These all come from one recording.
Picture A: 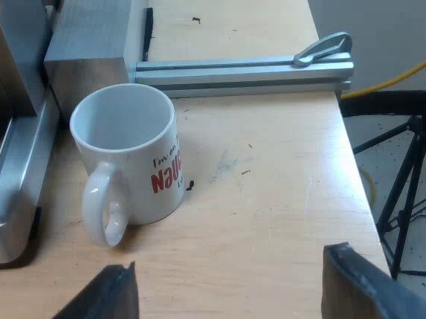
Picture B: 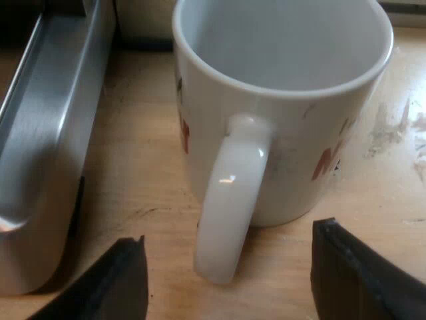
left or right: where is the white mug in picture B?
right
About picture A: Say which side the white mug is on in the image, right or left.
left
